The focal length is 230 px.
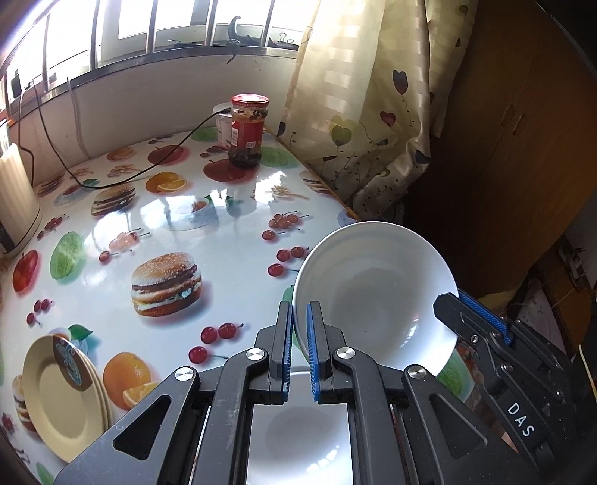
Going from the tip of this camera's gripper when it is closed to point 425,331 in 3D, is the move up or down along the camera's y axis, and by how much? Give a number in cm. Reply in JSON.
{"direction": "down", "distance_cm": 2.1}

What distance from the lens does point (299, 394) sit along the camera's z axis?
0.182 meters

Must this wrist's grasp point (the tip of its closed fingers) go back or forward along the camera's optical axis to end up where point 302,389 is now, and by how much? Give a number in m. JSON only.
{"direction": "forward", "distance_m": 0.053}

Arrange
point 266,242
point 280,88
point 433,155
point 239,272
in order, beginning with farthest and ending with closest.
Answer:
point 433,155 → point 280,88 → point 266,242 → point 239,272

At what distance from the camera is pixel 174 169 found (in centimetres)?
37.1

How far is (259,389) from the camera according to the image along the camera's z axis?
0.065 metres

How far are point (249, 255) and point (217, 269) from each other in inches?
1.79

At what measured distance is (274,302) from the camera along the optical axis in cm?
25.8

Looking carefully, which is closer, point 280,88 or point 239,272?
point 239,272

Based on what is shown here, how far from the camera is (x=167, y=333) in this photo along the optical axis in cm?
20.6

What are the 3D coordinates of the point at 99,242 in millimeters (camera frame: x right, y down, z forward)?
(-290, -13, 245)

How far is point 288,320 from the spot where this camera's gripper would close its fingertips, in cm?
2.9

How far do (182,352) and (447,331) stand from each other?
237 millimetres

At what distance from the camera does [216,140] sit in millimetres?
466

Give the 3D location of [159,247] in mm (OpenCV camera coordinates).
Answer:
(-183, -4, 267)

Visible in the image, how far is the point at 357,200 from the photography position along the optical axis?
1.850 feet

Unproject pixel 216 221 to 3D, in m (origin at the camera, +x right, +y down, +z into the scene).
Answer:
(-0.115, -0.042, 0.315)

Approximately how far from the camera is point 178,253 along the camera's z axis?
26.8 centimetres

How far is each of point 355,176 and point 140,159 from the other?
0.510 metres

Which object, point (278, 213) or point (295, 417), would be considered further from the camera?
point (278, 213)

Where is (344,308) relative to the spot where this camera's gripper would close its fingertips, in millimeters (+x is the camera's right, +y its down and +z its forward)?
(31, 2, 12)

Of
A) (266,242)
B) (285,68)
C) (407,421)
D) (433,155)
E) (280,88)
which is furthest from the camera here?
(433,155)

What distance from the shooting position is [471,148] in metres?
0.609

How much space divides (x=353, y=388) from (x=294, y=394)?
5.83 inches

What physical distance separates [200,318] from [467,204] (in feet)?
3.082

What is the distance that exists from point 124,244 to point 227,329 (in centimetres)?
19.3

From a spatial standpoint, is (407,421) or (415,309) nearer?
(407,421)
